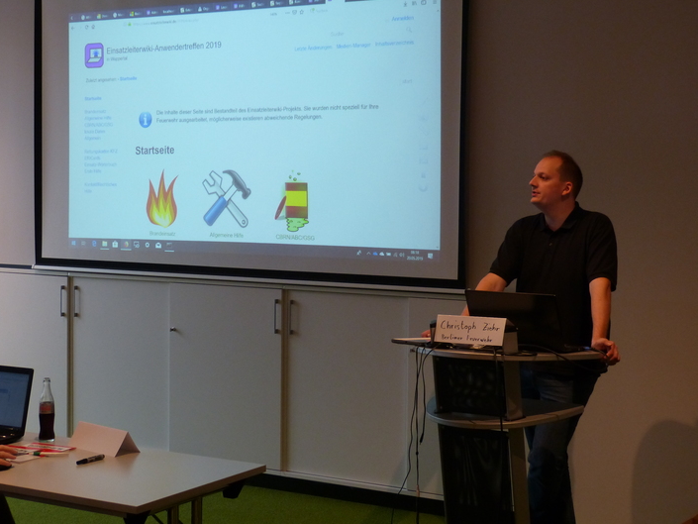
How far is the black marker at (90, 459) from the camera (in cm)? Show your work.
Edge pixels: (76, 463), (104, 456)
Real size across the view ≈ 10.8 cm
Size in the image = √((104 − 76)² + (463 − 456)²) = 29 px
Focal length ≈ 1280 px
Depth = focal length × real size / size in the image = 1280 × 10.8 / 29 = 476.7 cm
